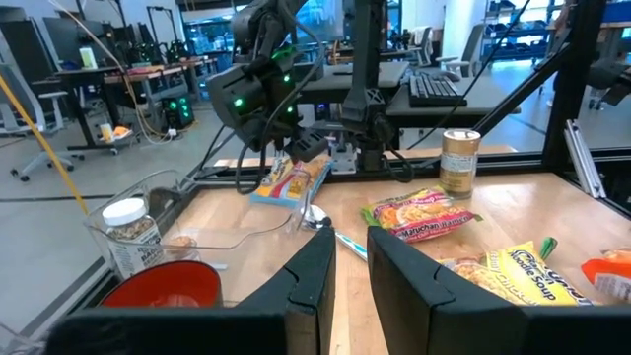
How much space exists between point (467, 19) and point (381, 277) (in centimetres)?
517.4

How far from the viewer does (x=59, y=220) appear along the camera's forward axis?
7.782 ft

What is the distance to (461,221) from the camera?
1.446 feet

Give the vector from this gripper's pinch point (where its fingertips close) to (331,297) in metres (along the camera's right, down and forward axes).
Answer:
(-0.007, 0.011, -0.028)

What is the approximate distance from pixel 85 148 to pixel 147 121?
77.5cm

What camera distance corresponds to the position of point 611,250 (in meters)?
0.406

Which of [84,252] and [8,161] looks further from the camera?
[8,161]

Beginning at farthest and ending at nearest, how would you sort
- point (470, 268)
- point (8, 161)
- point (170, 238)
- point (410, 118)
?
point (8, 161) > point (410, 118) > point (170, 238) > point (470, 268)

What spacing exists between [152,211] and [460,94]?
81.8 centimetres

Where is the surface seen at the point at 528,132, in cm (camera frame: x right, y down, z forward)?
(202.8, -46.3, 304.4)

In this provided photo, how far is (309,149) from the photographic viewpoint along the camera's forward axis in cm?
51.3

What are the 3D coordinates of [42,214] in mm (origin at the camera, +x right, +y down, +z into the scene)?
(-2153, 264, 2471)

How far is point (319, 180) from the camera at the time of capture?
0.619 m

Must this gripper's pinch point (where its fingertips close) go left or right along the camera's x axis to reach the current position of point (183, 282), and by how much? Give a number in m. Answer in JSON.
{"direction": "left", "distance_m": 0.152}

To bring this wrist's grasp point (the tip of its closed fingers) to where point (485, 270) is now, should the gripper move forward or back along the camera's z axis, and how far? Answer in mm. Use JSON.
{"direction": "forward", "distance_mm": 219}

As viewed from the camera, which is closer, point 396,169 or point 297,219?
point 297,219

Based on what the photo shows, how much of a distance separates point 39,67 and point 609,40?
19.439 ft

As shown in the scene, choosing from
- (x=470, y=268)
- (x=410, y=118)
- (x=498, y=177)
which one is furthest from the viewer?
(x=410, y=118)

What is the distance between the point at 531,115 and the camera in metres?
3.549

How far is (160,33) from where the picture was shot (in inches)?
184.65

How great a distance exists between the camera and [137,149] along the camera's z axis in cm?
377.0

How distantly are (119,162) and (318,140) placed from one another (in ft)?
11.792

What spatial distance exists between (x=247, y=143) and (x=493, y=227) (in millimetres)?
390

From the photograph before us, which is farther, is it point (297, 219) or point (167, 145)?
point (167, 145)

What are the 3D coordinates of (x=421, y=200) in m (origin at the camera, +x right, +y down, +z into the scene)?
(0.156, 0.030, 0.483)

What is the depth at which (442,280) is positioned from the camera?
67mm

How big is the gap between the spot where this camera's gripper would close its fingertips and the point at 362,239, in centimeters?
37.2
